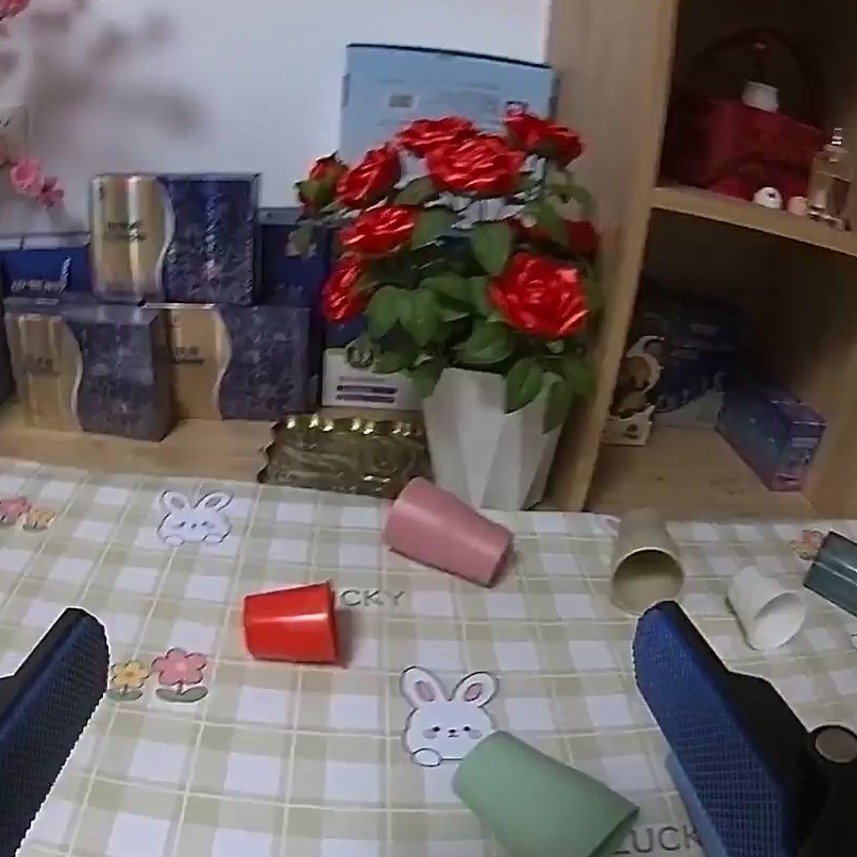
**If the two objects switched spots, which would shift right in the camera's view, the red cup at pixel [292, 623] or the green cup at pixel [543, 807]?**
the red cup

**If the picture were mirrored vertically, on which side of the red cup at pixel [292, 623] would the green cup at pixel [543, 807] show up, right or left?**
right

**When rendering a z-buffer whose values increase with distance from the camera, which has the smaller value, the green cup at pixel [543, 807] or the pink cup at pixel [446, 534]?**
the green cup

**To get the pink cup at pixel [446, 534] sharp after focusing on the green cup at pixel [543, 807], would the focus have to move farther out?**
yes

